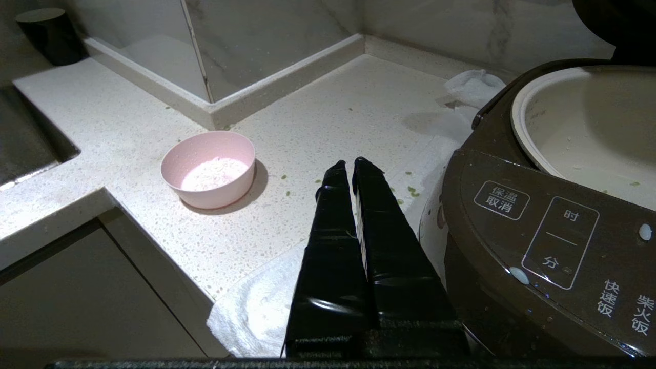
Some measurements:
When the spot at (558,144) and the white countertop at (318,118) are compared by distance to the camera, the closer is the spot at (558,144).
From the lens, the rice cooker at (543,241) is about 144 millimeters away.
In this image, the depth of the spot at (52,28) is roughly 676 millimeters.
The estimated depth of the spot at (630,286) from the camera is 126 millimeters.
